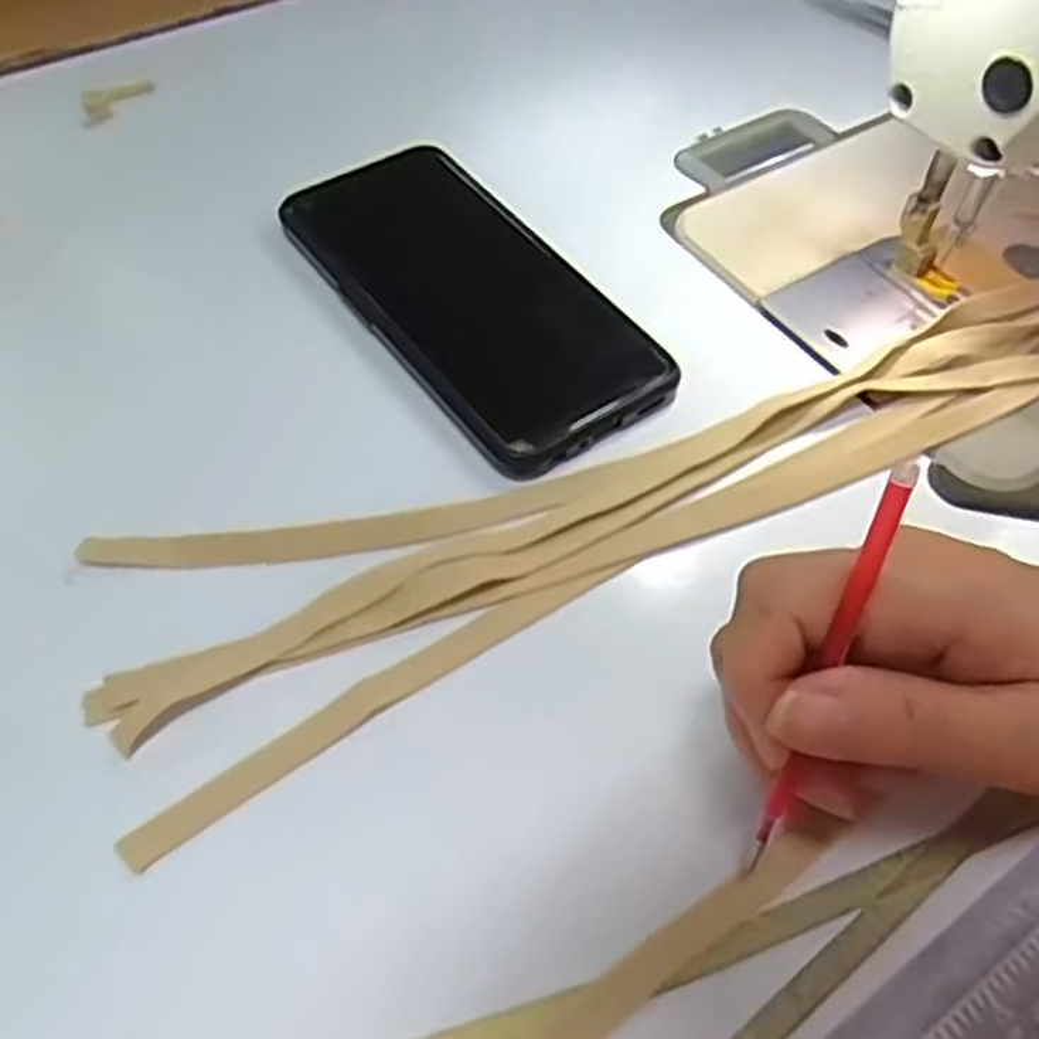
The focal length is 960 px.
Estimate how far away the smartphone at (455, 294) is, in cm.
35.7
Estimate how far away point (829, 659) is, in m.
0.216
